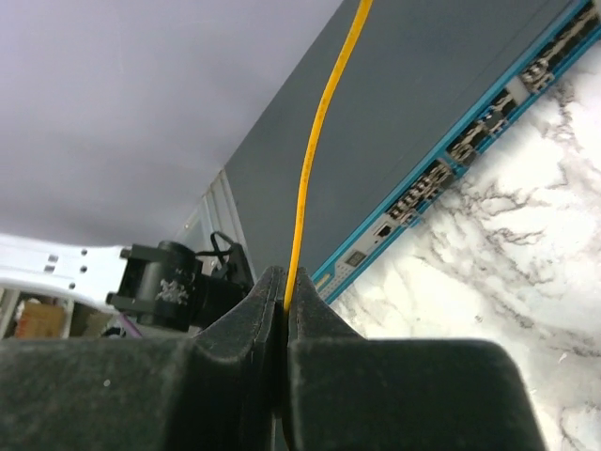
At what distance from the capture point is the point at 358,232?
303 mm

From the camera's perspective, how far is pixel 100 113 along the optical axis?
539 millimetres

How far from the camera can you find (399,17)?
358 millimetres

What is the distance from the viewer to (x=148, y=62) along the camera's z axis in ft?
1.695

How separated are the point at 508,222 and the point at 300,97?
11.27 inches

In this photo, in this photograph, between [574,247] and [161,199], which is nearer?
[574,247]

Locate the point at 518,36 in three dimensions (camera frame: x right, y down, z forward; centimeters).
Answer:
(14.9, -13.2, 25.2)

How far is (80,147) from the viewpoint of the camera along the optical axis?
56.1 cm

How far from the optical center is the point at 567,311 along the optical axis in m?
0.214

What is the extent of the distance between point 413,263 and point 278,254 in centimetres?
13.7

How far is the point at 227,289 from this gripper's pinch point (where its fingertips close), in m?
0.294

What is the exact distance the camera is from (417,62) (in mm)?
318

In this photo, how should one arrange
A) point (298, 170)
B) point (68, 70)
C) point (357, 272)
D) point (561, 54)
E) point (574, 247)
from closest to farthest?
point (574, 247), point (561, 54), point (357, 272), point (298, 170), point (68, 70)

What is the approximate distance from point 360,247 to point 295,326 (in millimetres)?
242

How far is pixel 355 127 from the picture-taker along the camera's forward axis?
353 millimetres

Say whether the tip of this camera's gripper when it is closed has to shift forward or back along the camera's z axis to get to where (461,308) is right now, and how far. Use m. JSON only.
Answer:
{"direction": "forward", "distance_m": 0.112}

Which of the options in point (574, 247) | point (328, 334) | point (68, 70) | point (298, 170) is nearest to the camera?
point (328, 334)

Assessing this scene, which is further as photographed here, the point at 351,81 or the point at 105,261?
the point at 351,81

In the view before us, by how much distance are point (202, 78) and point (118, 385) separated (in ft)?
1.933

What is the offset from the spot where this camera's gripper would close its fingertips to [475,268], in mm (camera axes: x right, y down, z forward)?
(130, 10, 114)

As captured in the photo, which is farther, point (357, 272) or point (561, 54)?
point (357, 272)

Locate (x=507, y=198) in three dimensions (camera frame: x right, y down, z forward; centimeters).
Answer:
(14.7, -2.1, 26.3)

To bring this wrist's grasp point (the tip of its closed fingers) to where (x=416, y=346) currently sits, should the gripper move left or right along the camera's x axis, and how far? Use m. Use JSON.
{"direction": "right", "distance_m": 0.016}

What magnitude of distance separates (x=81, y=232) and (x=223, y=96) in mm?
354

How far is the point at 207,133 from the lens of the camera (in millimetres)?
611

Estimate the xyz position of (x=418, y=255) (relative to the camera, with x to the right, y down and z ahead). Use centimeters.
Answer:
(9.5, 2.3, 30.3)

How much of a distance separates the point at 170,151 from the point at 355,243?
42.1 cm
